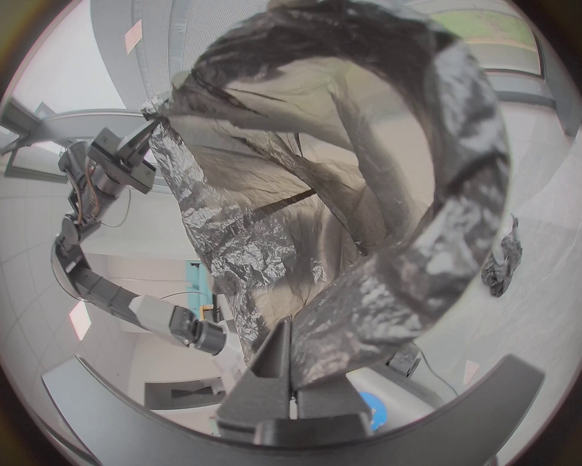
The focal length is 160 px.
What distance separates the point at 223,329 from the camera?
1.160 feet

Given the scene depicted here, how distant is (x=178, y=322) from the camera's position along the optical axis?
0.933ft
